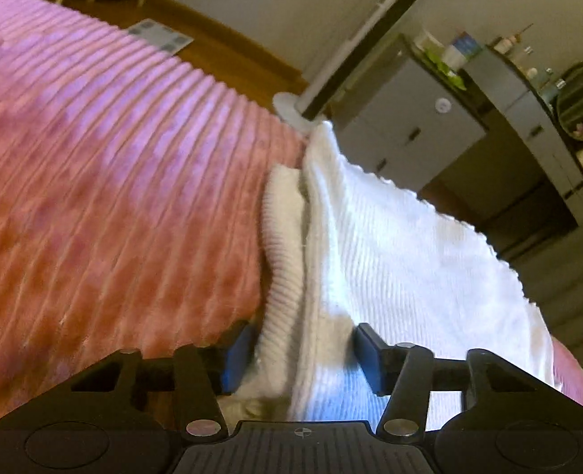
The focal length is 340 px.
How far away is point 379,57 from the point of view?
114.1 centimetres

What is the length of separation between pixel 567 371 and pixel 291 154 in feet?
1.83

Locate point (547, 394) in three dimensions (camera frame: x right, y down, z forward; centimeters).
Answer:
(6.1, 3.7, 5.7)

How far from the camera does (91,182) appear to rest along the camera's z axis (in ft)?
0.51

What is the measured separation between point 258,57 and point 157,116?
143.1cm

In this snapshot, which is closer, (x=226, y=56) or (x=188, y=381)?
(x=188, y=381)

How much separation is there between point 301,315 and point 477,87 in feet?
4.36

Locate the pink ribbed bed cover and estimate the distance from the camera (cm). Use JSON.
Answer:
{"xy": [99, 187], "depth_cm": 15.8}

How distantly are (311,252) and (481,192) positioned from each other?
1.84 metres

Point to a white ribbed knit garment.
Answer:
(395, 258)

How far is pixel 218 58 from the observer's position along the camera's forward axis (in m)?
1.29

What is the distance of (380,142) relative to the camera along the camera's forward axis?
3.846 feet

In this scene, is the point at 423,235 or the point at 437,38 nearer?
the point at 423,235

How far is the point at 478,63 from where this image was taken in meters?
1.07

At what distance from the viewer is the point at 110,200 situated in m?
0.16

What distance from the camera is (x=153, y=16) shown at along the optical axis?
3.956 ft

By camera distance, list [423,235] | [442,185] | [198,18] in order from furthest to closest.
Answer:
[442,185] > [198,18] > [423,235]

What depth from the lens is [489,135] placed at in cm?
140.7

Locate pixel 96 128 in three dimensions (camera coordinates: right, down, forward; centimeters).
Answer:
(-11.9, -6.7, 17.4)

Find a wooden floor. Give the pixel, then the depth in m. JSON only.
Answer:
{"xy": [229, 52], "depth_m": 1.361}
